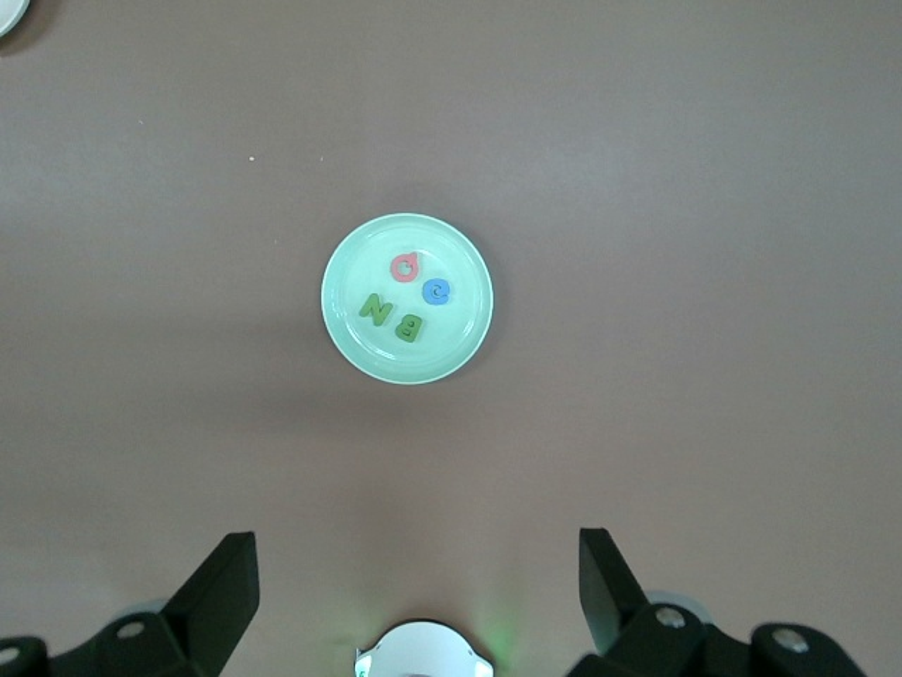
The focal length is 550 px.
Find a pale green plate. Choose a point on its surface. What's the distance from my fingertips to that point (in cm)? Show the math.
Where the fingertips would meet: at (418, 539), depth ≈ 16.4 cm
Pale green plate: at (409, 318), depth ≈ 65.3 cm
Ahead = object depth − fingertip depth = 65.3 − 16.4 = 48.9 cm
Right of the fingertips ≈ -4.3 cm
Down from the fingertips ≈ -8.7 cm
Total distance = √(ahead² + right² + down²) = √(48.9² + (-4.3)² + (-8.7)²) = 49.9 cm
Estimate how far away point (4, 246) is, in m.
0.659
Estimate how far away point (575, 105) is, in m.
0.607
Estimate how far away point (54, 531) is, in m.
0.732
